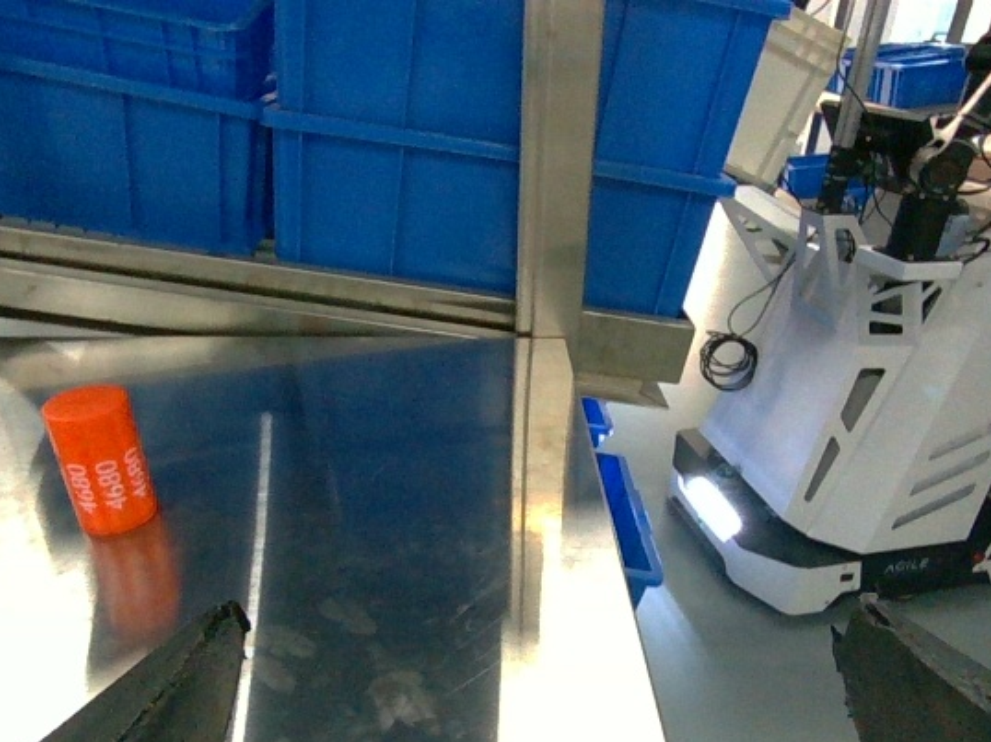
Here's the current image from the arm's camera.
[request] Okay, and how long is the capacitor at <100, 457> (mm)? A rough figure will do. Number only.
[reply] 94
